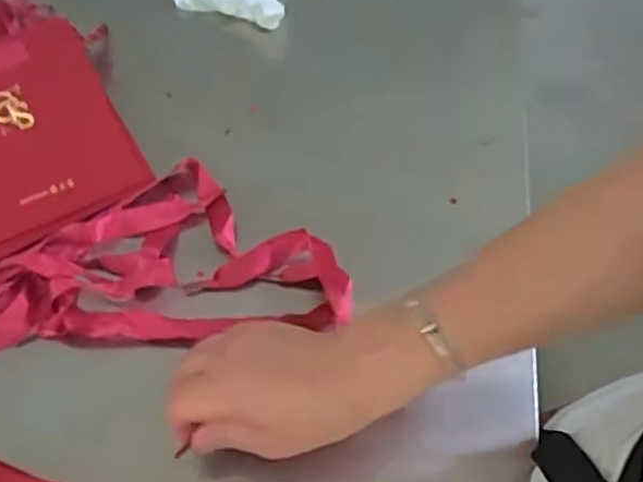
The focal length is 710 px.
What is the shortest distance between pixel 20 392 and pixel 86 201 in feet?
0.500

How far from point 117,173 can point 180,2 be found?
8.62 inches

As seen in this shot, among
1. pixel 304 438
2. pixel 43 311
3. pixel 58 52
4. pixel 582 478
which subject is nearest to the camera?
pixel 582 478

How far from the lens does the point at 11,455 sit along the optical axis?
1.665 ft

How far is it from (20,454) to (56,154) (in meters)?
0.228

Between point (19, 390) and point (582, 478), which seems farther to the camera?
point (19, 390)

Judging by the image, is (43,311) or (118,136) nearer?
(43,311)

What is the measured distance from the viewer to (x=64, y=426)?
0.522m

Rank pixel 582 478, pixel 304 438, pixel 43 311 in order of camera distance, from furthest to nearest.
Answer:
pixel 43 311, pixel 304 438, pixel 582 478

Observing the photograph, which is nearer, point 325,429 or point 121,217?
point 325,429

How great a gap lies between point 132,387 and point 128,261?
100mm

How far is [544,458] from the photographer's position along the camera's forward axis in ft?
1.275

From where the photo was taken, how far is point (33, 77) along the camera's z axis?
0.536 metres

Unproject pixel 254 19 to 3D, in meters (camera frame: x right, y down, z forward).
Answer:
(-0.062, -0.204, 0.656)

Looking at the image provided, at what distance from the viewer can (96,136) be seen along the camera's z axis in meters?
0.553

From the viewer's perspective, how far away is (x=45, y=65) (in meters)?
0.540

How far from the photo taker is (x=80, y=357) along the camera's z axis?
521 mm

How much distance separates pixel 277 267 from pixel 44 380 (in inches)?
7.60

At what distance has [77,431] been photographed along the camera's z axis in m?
0.525

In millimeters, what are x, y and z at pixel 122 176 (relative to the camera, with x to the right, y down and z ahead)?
(-157, -51, 554)

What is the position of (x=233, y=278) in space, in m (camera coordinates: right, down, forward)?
(-0.064, 0.027, 0.510)

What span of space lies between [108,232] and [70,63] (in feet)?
0.449

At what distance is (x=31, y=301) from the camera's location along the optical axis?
498 mm
